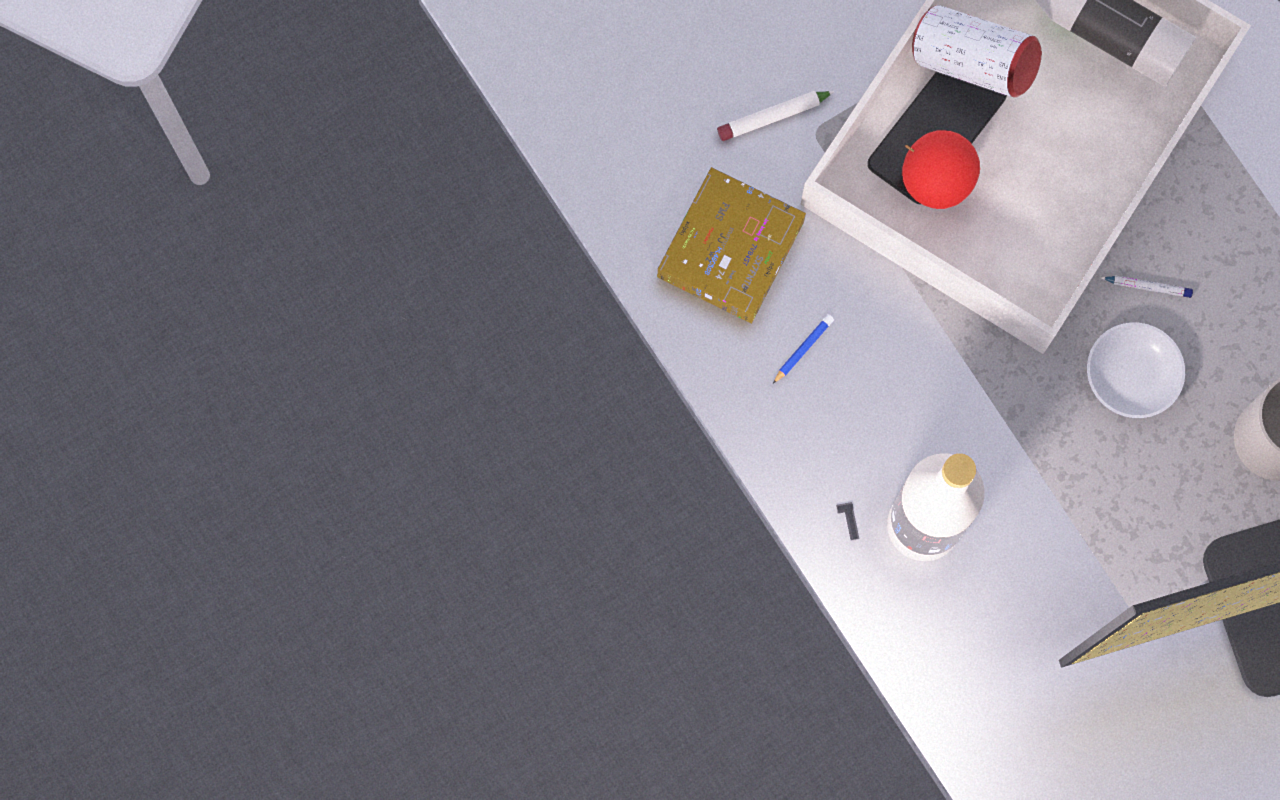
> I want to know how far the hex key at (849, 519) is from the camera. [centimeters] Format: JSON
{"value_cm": 267}
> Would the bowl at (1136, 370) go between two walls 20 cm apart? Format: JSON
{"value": true}
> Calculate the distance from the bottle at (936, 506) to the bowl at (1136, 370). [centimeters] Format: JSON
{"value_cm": 37}
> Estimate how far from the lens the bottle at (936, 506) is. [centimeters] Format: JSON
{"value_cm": 246}
